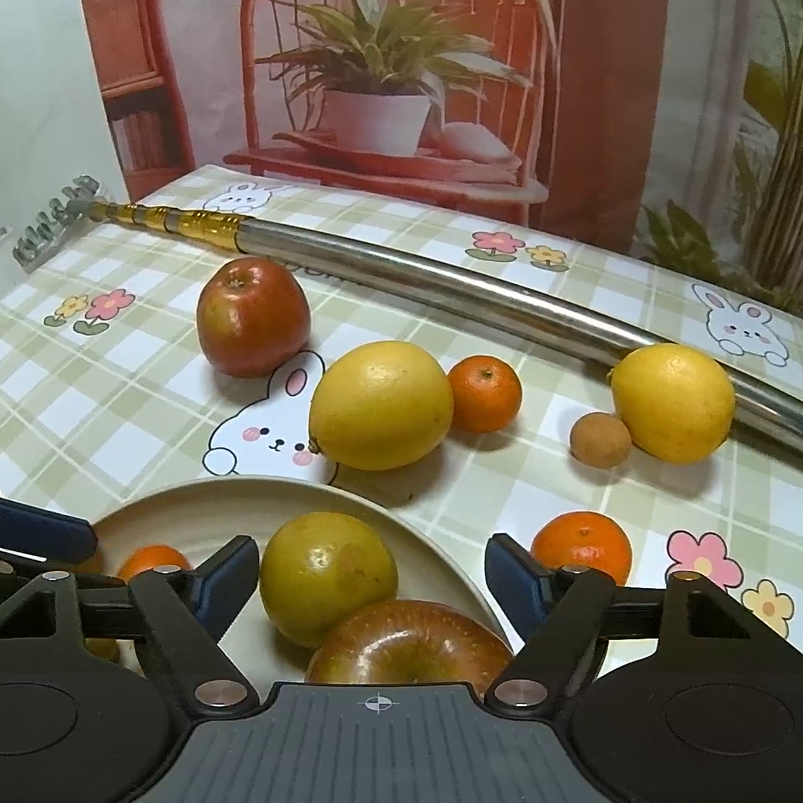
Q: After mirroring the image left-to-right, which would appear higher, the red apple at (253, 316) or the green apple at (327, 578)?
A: the red apple
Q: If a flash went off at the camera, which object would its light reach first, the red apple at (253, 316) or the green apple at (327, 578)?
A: the green apple
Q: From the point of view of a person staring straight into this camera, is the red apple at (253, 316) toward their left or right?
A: right
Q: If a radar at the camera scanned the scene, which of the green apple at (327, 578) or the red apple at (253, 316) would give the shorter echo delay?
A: the green apple
